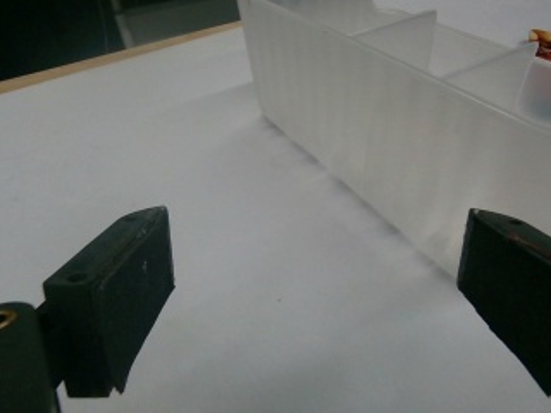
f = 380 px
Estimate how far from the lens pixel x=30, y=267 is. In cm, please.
20.3 centimeters
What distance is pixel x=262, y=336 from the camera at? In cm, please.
16.7 centimeters
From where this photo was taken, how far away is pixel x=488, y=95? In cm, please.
22.2 centimeters
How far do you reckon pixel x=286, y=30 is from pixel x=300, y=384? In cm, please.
18.0 centimeters
